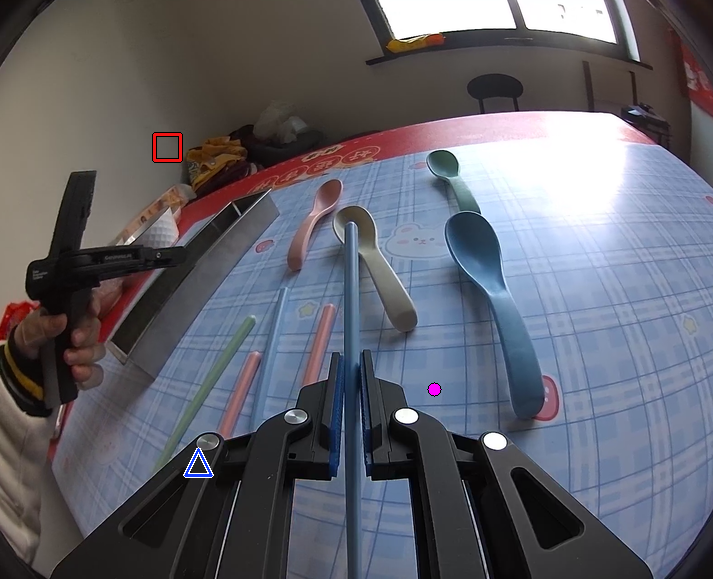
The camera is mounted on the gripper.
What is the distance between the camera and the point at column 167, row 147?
84.3 cm
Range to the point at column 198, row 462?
5.3 cm
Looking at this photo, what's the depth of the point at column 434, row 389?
13.4 cm
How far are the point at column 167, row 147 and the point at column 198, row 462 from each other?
124.2 cm
